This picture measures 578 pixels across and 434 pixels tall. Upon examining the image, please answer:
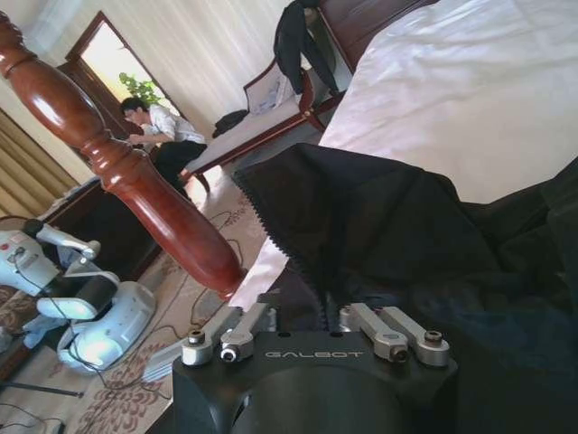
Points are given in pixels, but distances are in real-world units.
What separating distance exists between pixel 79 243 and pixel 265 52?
2.428 metres

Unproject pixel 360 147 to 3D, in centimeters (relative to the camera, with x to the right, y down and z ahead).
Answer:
(12.4, -11.7, 57.9)

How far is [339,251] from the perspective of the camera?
0.252 meters

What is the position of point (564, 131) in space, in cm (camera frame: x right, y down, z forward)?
(26.8, -8.4, 33.6)

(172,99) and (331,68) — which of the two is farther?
(172,99)

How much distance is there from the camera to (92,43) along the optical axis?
415.0cm

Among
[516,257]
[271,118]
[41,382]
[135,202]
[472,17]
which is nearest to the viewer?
[516,257]

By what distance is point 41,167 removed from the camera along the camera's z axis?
4608 millimetres

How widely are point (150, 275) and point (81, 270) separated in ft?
1.982

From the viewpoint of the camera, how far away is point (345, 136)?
0.672m

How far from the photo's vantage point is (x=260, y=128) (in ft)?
10.371

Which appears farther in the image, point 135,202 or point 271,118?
point 271,118

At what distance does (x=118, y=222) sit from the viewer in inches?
116.90

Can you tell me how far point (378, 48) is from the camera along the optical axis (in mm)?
1129

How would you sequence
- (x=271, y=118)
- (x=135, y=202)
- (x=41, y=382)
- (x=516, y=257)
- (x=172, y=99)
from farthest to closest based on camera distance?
(x=172, y=99) > (x=271, y=118) > (x=41, y=382) > (x=135, y=202) > (x=516, y=257)

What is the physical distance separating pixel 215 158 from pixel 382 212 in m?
3.438

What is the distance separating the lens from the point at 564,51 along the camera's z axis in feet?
1.427

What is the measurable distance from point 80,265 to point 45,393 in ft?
2.693

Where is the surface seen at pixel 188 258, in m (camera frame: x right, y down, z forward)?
(-0.177, 0.071, 0.649)

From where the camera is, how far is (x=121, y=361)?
1.950m

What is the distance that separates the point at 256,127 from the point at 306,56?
85.0cm

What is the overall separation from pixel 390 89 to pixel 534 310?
0.655 meters

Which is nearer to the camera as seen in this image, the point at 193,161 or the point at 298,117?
the point at 298,117
